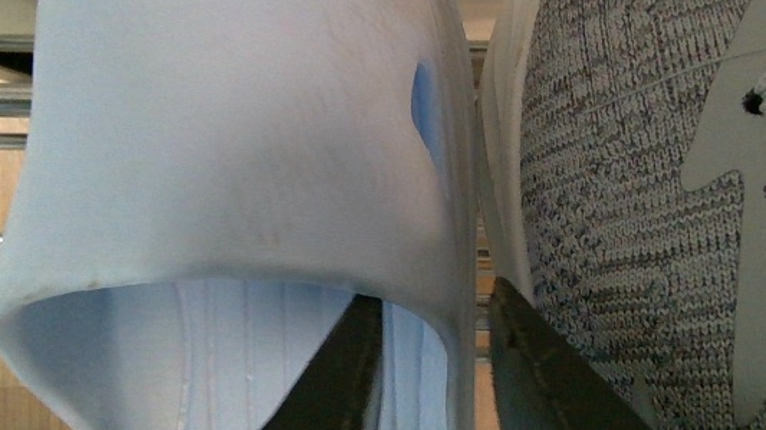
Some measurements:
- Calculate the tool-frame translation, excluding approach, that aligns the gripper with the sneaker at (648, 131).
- Go 3.7 centimeters right and 2.6 centimeters up.
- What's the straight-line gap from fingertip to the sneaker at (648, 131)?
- I'd put it at 4.7 centimeters.
